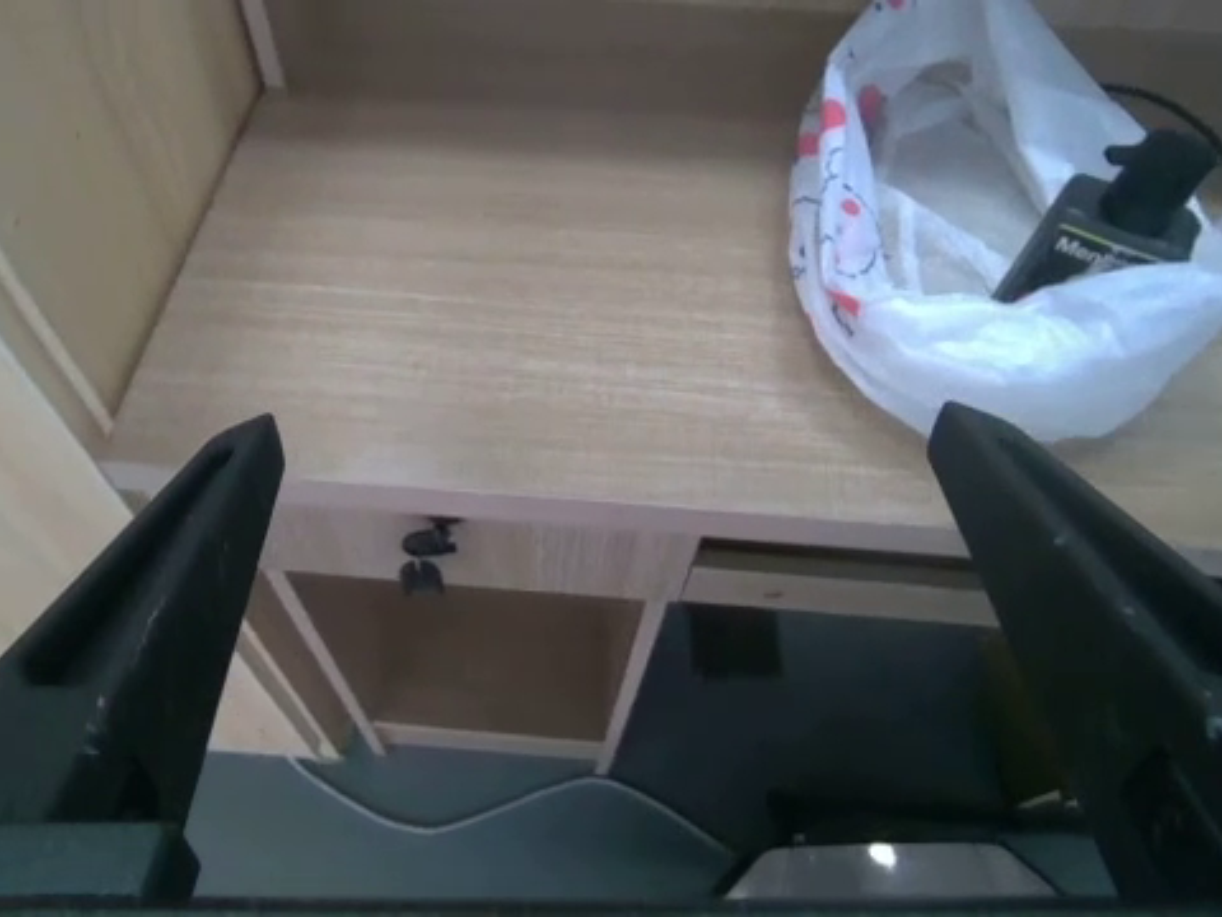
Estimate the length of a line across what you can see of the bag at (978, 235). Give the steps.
Physical size ~ 25.5 cm
Opposite edges: (828, 69), (1138, 411)
Size in pixels = sqrt((1138 - 828)**2 + (411 - 69)**2) = 462 px
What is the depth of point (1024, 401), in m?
0.395
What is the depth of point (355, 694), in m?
0.831
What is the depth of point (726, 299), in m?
0.490
